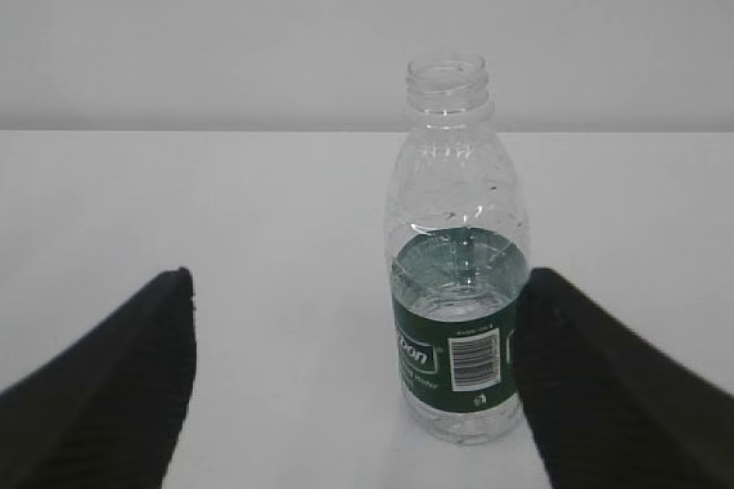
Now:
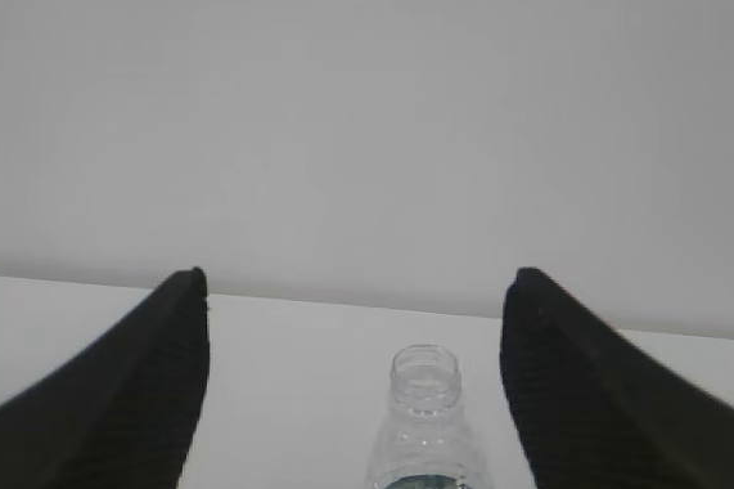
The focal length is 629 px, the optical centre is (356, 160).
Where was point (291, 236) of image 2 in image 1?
[301, 60]
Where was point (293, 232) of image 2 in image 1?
[303, 55]
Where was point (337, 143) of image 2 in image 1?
out of view
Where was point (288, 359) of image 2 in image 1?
[305, 179]
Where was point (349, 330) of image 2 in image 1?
[367, 151]
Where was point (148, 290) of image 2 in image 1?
[158, 131]
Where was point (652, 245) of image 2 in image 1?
[699, 33]
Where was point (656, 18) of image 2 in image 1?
out of view
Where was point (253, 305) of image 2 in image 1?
[267, 137]
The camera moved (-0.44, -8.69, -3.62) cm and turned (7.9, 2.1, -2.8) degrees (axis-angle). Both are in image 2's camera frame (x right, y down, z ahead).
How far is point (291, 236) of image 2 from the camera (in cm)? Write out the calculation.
In image 1: (301, 60)
Lens distortion: small
Without the rotation = (301, 60) rotated by (-7.9, -2.1, 2.8) degrees = (281, 144)
Disparity in y = 144 - 236 = -92 px
Pixels from centre = 144 - 160 = -16 px
Depth = (focal length * move down - pixels from centre * move ahead) / disparity = (629 * (-8.69) - (-16) * (-3.62)) / (-92) = (-5466.01 - 57.92) / (-92) = -5523.93 / (-92) = 60.0 cm
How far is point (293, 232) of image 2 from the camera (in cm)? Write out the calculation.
In image 1: (303, 55)
Lens distortion: small
Without the rotation = (303, 55) rotated by (-7.9, -2.1, 2.8) degrees = (284, 139)
Disparity in y = 139 - 232 = -93 px
Pixels from centre = 139 - 160 = -21 px
Depth = (focal length * move down - pixels from centre * move ahead) / disparity = (629 * (-8.69) - (-21) * (-3.62)) / (-93) = (-5466.01 - 76.02) / (-93) = -5542.03 / (-93) = 59.6 cm
